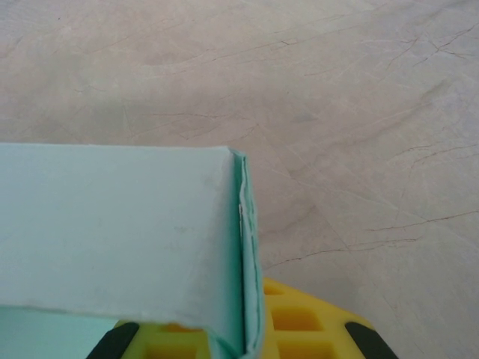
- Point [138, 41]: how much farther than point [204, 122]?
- 48 millimetres
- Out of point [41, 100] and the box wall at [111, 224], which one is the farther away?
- Point [41, 100]
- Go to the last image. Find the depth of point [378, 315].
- 123 millimetres
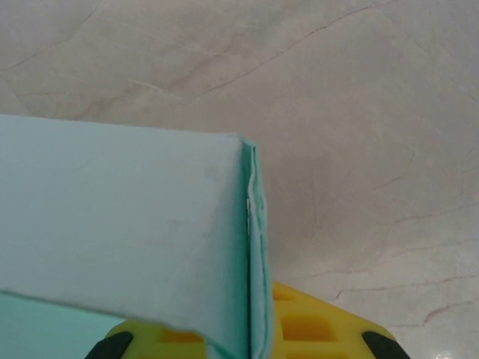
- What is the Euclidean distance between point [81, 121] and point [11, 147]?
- 44 millimetres
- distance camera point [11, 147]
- 168 millimetres
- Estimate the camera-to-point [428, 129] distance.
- 132 millimetres
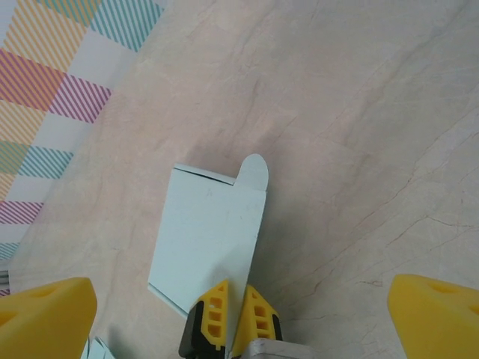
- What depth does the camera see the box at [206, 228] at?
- 299 millimetres
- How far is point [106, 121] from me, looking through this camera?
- 543 millimetres
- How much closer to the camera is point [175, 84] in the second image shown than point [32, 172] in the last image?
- 465 millimetres
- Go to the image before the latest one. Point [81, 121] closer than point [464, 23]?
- No
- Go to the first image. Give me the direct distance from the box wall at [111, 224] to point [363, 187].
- 126 millimetres
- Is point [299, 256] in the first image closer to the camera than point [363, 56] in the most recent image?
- Yes
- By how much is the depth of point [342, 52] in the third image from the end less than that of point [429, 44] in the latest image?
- 51 millimetres
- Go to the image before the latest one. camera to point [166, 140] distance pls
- 154 millimetres
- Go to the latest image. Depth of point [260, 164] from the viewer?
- 266 millimetres
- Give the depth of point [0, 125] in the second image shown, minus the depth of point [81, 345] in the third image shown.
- 80 millimetres
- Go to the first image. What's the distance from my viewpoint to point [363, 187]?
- 145 millimetres
